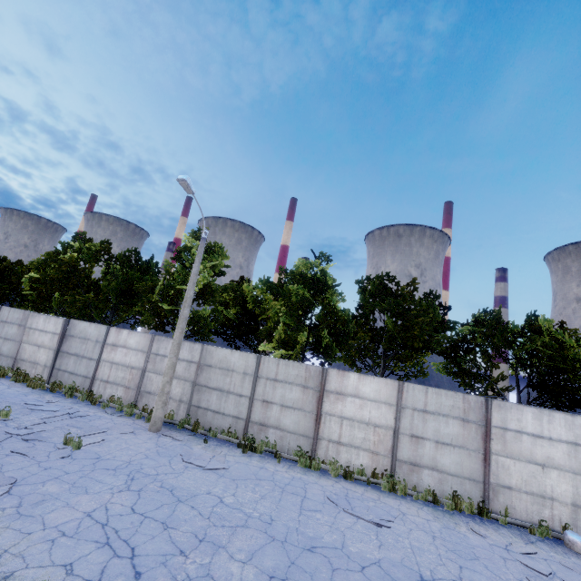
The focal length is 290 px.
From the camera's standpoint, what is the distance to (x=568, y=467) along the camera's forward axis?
959cm

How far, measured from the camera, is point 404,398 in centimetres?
1137

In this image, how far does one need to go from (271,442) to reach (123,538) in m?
7.21

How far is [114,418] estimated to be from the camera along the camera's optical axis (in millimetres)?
12656

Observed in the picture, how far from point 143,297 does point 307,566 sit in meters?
16.0

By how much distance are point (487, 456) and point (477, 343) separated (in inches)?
307

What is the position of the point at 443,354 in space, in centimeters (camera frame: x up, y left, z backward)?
(-370, -884, -1680)

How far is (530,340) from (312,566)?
14.1 meters

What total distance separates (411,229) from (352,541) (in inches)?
3242

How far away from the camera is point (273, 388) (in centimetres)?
1270

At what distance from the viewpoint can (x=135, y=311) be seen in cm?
1975

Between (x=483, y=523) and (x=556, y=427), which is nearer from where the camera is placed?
(x=483, y=523)

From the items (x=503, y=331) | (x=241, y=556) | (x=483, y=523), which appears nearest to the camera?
(x=241, y=556)

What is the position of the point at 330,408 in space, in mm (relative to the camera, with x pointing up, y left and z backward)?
(-4884, -1665, -11977)

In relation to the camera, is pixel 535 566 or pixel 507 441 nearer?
pixel 535 566

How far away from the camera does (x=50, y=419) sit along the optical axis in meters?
11.0

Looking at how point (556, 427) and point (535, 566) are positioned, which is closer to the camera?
point (535, 566)

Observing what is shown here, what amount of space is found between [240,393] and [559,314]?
9514cm

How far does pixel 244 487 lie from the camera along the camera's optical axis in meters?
8.60

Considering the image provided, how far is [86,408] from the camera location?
43.3ft

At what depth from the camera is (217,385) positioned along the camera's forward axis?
13.4m

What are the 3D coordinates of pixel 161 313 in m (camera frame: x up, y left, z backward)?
(-1.45, 8.11, -18.22)

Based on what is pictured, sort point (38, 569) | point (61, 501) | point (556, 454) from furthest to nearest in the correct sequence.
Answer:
1. point (556, 454)
2. point (61, 501)
3. point (38, 569)
